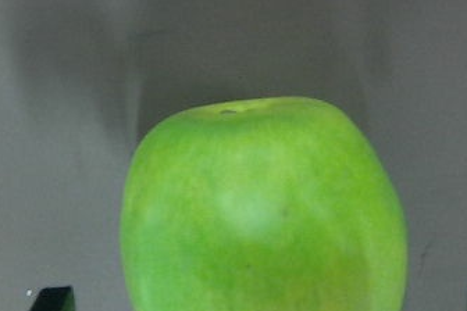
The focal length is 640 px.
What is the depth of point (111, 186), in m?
0.22
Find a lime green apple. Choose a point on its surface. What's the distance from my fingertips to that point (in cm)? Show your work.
Where the fingertips would meet: at (267, 298), depth ≈ 16.0 cm
Lime green apple: at (264, 224), depth ≈ 16.1 cm
Ahead = object depth - fingertip depth = 16.1 - 16.0 = 0.1 cm
Right of the fingertips ≈ -0.1 cm
Down from the fingertips ≈ -1.8 cm
Total distance = √(ahead² + right² + down²) = √(0.1² + (-0.1)² + (-1.8)²) = 1.8 cm
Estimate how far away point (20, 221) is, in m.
0.23
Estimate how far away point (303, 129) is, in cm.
17.2
